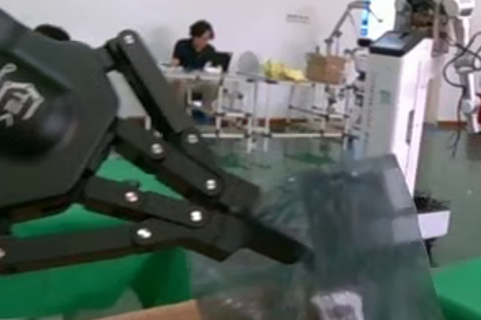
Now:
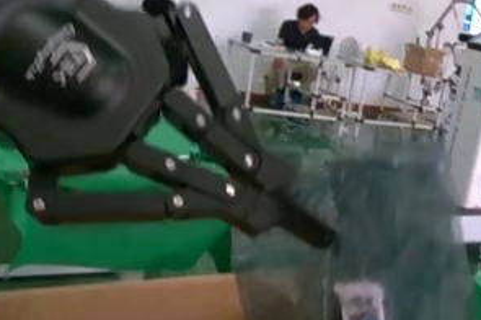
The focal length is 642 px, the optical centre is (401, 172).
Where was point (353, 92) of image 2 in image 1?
[257, 107]
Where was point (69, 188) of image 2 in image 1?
[24, 233]
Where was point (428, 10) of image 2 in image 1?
[324, 18]
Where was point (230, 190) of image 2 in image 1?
[196, 216]
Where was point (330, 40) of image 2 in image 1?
[228, 56]
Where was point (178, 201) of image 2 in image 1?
[145, 234]
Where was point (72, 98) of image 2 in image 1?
[20, 139]
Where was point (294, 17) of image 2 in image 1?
[187, 35]
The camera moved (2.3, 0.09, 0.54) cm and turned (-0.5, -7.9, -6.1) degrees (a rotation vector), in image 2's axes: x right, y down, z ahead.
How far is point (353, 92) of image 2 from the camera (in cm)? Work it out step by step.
Match in image 1: (257, 107)
Lens distortion: small
Corrected for the turn = (257, 107) rotated by (0.5, 7.9, 6.1) degrees = (355, 93)
Parallax in x = 355 − 353 = 2 px, too small to triangulate
Depth by eye ≈ 610.2 cm
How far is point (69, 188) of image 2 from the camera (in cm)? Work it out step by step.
Match in image 1: (24, 233)
Lens distortion: small
Corrected for the turn = (24, 233) rotated by (0.5, 7.9, 6.1) degrees = (131, 190)
Parallax in x = 131 − 69 = 62 px
Pixels from centre = 131 − 401 = -270 px
Depth = (focal length × move right − pixels from centre × move ahead) / parallax = (642 × 2.3 − (-270) × 0.54) / 62 = (1476.6 − (-145.8)) / 62 = 1622.4 / 62 = 26.2 cm
